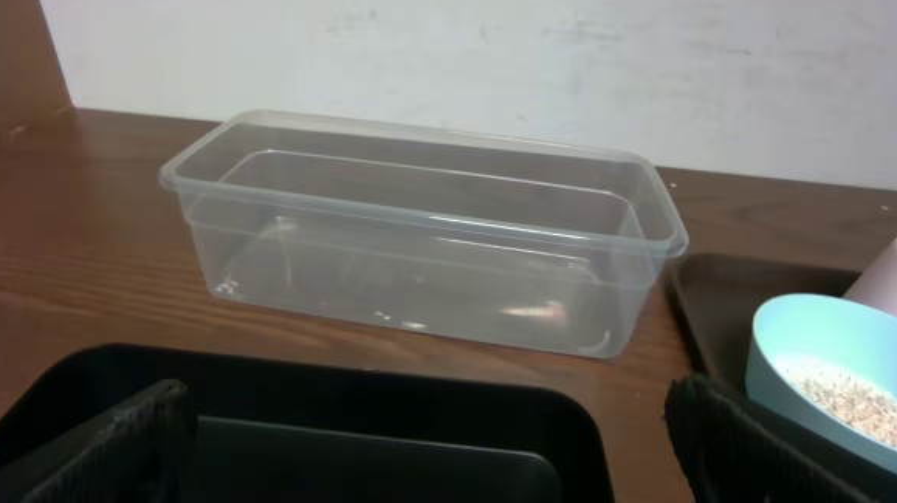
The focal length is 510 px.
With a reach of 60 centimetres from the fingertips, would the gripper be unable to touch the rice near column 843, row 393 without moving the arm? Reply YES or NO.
NO
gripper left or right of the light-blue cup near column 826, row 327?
left
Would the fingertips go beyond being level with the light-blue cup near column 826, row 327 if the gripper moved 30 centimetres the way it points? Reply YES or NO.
YES
